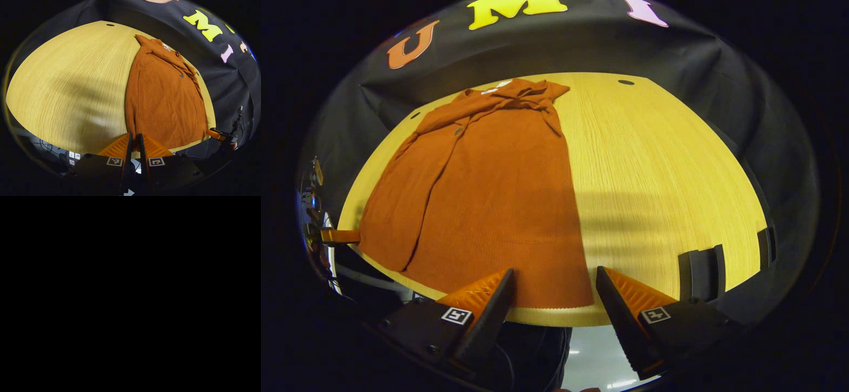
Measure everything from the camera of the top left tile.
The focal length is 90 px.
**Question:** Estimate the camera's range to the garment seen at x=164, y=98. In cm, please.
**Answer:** 20.7 cm

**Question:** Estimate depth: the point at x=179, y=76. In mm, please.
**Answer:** 316 mm

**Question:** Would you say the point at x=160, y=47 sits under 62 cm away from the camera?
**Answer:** Yes

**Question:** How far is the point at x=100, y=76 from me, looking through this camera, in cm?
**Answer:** 16.2 cm

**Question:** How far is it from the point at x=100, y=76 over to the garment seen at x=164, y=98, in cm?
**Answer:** 15.9 cm

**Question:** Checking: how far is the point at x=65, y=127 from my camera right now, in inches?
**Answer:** 3.9 in

